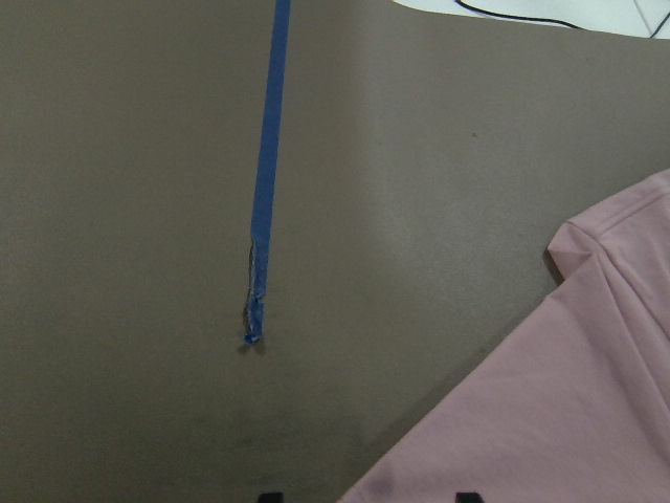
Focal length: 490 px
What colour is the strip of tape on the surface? Dark blue
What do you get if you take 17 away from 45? Taking 17 away from 45 leaves 28.
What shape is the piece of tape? A long, thin strip
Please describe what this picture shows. A pinkish-purple cloth lies on the right side of a plain grey-brown surface, with a strip of blue tape to its left and a dark cable on a white area at the top.
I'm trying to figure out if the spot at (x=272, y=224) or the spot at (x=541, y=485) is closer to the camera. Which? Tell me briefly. The spot at (x=541, y=485) is in front.
